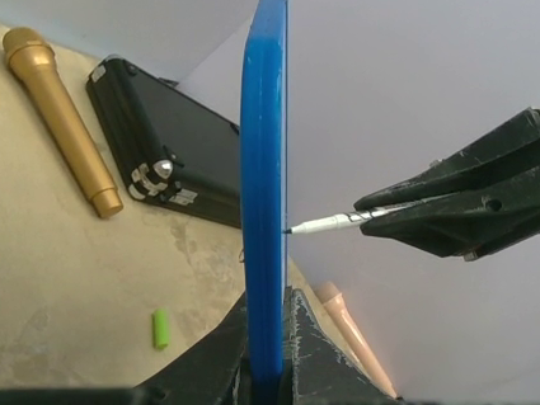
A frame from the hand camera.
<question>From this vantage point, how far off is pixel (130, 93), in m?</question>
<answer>0.631 metres</answer>
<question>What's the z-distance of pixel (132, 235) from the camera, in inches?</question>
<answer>21.7 inches</answer>
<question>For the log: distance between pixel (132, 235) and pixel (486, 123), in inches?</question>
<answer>23.1 inches</answer>
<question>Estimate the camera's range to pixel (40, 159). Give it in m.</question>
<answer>0.509 metres</answer>
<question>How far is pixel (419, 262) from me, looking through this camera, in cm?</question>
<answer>83.8 centimetres</answer>
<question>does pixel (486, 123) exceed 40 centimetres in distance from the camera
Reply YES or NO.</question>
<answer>YES</answer>
